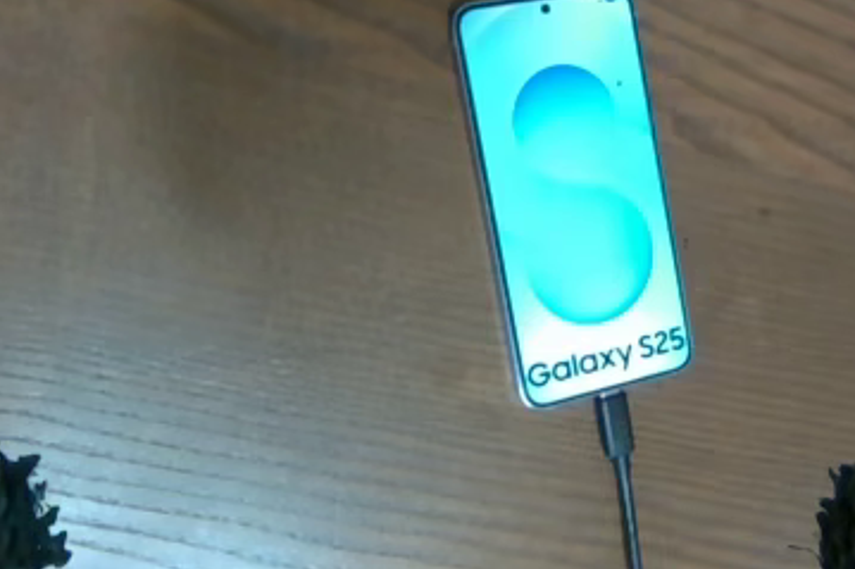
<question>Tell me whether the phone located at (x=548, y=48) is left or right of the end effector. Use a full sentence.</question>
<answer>Relative to the end effector, the phone falls on the right.</answer>
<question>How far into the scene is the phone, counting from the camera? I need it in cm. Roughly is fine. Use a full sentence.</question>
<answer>The depth of the phone is 27 cm.</answer>
